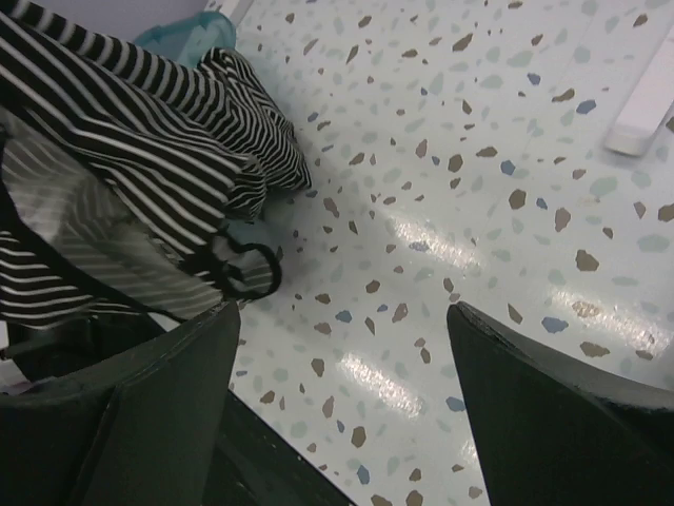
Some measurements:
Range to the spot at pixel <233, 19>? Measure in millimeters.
624 mm
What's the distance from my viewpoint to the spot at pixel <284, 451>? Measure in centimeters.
41.1 cm
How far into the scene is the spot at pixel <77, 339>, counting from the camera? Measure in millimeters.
428 mm
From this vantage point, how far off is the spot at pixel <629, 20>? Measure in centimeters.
36.1 cm
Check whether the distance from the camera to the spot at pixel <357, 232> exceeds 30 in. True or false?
False
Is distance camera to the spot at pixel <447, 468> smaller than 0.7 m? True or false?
True
